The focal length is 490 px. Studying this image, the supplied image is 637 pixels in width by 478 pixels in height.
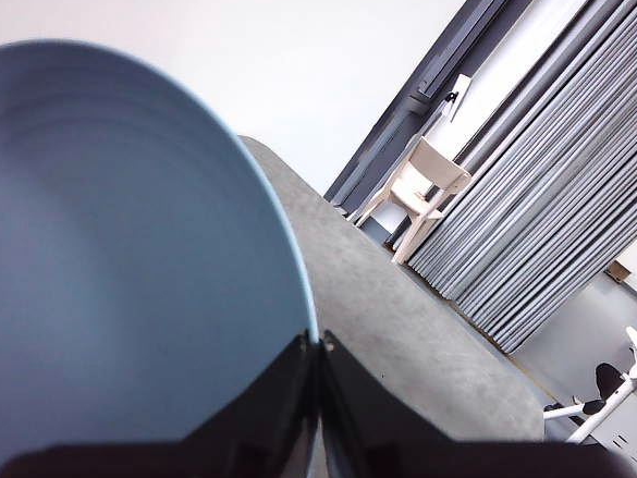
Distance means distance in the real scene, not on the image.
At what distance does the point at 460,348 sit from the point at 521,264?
8.062ft

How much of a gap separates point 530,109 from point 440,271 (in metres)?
1.139

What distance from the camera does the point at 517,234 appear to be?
3.074 meters

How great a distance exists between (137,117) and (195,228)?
40 millimetres

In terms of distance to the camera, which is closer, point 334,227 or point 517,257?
point 334,227

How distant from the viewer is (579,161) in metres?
2.866

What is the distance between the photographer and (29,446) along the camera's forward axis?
17.1 cm

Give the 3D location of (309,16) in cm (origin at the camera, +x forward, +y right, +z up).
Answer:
(92.8, -1.6, 41.2)

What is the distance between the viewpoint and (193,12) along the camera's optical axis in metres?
0.710

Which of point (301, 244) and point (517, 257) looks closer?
point (301, 244)

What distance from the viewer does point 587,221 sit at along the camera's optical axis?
9.517ft

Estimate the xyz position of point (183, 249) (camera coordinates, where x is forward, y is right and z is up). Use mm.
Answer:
(168, -46, -4)

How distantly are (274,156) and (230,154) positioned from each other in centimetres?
91.0

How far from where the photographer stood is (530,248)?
3053mm

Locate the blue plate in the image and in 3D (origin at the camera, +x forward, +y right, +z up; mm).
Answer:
(112, 259), at (174, -73, -7)

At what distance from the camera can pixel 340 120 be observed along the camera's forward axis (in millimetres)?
1360

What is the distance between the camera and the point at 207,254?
0.166 meters

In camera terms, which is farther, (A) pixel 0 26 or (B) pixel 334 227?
(B) pixel 334 227
